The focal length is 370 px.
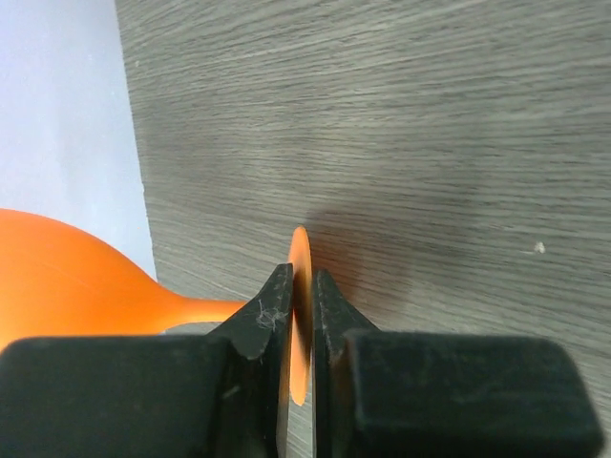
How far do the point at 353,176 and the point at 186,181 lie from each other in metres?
0.13

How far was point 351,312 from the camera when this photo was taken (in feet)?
0.32

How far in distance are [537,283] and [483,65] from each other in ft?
0.24

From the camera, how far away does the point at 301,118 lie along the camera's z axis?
0.563 feet

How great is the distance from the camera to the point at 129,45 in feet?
0.84

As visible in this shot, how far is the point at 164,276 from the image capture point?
30.3 centimetres

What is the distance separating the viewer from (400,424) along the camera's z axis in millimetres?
33

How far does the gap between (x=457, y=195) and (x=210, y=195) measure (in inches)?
5.99

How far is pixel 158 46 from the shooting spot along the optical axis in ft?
0.77

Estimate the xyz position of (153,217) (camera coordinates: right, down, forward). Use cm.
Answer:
(-11.9, -1.1, 29.2)

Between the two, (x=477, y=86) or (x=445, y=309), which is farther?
(x=445, y=309)

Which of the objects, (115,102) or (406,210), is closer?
(406,210)

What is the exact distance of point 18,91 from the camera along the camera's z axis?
10.72 inches

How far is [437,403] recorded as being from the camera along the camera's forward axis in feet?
0.10

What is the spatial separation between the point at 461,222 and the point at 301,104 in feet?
0.29

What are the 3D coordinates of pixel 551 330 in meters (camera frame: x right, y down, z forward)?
(0.082, 0.033, 0.123)

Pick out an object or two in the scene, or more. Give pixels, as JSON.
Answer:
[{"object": "orange bowl", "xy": [57, 281]}]

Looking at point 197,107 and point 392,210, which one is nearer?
point 392,210
